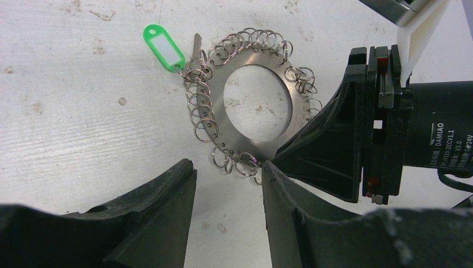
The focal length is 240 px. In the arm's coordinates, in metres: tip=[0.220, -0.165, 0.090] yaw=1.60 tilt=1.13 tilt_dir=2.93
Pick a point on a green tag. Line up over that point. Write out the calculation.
Green tag: at (160, 42)
Going straight down, the gripper lands at: (189, 170)
Error right in the picture ≈ -0.036 m
Error up in the picture ≈ 0.118 m
Picture right, in the arm's axes = (cos(yaw), sin(yaw)) = (cos(1.60), sin(1.60)) = (-0.029, 1.000)
Picture up, in the arm's axes = (-sin(yaw), cos(yaw)) = (-1.000, -0.029)
Move = error right · picture right + error up · picture up = -0.036 · (-0.029, 1.000) + 0.118 · (-1.000, -0.029) = (-0.117, -0.039) m
Goal = tip + move = (0.220, -0.165) + (-0.117, -0.039) = (0.103, -0.204) m
Distance to move = √((-0.117)² + (-0.039)²) = 0.123 m
Already lined up (within 0.02 m)? 0.123 ≥ 0.02, so no
